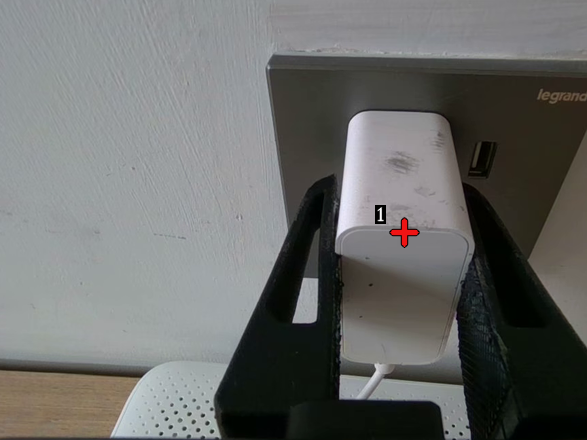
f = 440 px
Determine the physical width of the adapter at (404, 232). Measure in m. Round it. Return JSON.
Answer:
{"estimate_m": 0.03}
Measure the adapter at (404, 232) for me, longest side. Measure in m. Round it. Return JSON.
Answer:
{"estimate_m": 0.07}
